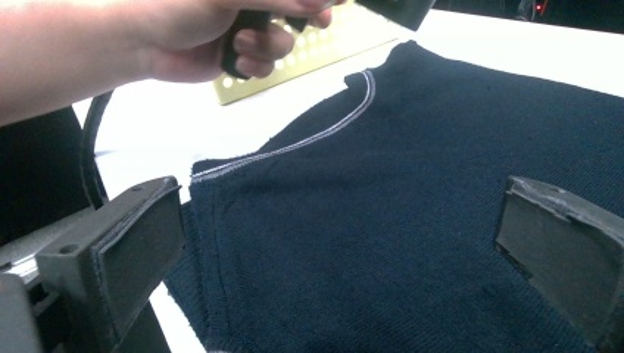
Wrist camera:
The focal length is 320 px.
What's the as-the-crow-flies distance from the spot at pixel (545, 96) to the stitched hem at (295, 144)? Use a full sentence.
The distance separating the spot at pixel (545, 96) and the stitched hem at (295, 144) is roughly 202 mm.
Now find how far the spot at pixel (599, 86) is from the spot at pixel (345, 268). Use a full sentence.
distance from the spot at pixel (345, 268) to the spot at pixel (599, 86) is roughly 294 mm
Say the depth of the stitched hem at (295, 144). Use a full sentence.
The stitched hem at (295, 144) sits 228 mm from the camera.
